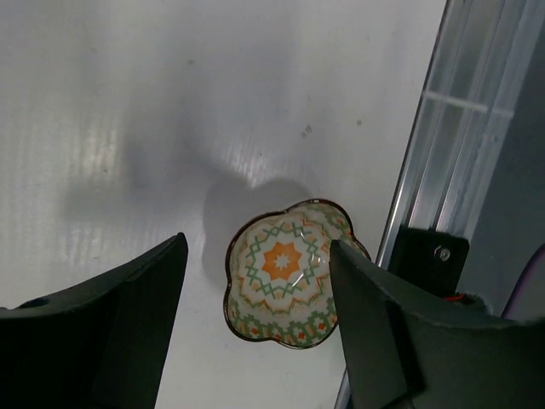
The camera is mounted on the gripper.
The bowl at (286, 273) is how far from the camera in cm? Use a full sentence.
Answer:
By my estimate, the bowl at (286, 273) is 22.8 cm from the camera.
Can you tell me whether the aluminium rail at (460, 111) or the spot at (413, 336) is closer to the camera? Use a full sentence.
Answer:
Of the aluminium rail at (460, 111) and the spot at (413, 336), nearest the camera position is the spot at (413, 336).
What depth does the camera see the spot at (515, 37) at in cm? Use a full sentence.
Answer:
The camera's distance to the spot at (515, 37) comes out to 25.4 cm.
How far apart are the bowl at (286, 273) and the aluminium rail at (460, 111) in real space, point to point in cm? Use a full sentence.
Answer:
Measured in 3D, the distance from the bowl at (286, 273) to the aluminium rail at (460, 111) is 18.3 cm.
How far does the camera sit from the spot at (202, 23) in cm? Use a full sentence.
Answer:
The image puts the spot at (202, 23) at a depth of 18.7 cm.
